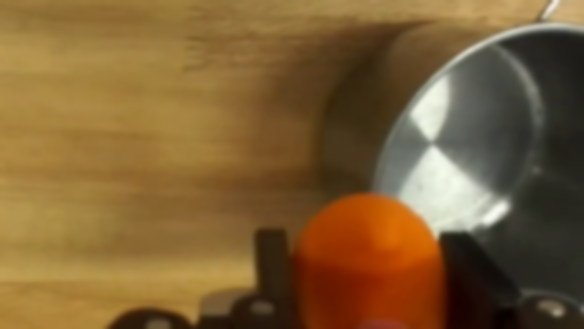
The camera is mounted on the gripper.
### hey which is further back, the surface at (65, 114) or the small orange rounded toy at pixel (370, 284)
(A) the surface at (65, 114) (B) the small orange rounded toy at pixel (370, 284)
(A) the surface at (65, 114)

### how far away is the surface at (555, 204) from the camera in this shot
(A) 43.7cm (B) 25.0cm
(B) 25.0cm

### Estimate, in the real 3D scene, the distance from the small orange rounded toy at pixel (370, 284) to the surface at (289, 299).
2.6cm

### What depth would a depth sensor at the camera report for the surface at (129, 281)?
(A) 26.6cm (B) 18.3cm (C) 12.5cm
(A) 26.6cm

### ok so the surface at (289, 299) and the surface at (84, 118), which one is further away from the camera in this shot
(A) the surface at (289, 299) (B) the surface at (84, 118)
(B) the surface at (84, 118)

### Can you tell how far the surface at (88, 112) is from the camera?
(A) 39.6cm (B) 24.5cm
(B) 24.5cm

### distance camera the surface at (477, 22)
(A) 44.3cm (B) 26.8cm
(B) 26.8cm

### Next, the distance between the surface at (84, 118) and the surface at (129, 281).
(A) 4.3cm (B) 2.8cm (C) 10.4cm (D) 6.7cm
(D) 6.7cm

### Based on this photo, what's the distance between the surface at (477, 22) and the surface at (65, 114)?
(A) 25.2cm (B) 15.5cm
(B) 15.5cm

